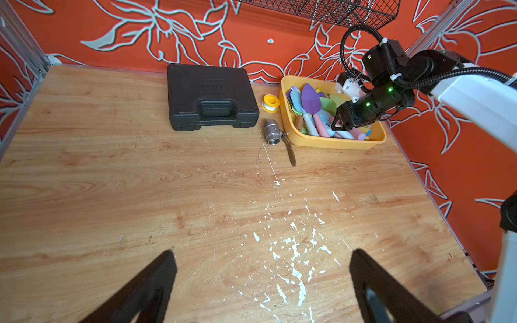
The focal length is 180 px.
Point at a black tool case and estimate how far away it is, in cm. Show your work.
Position in the image: (210, 92)
Endpoints: (168, 97), (253, 93)
Size in pixels = √((253 - 168)² + (97 - 93)²) = 85 px
Physical size ≈ 22.7 cm
Depth = focal length · physical size / size in pixels = 180 · 22.7 / 85 = 48.1 cm
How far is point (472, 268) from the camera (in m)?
0.516
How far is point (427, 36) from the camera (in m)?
0.667
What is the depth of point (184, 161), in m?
0.447
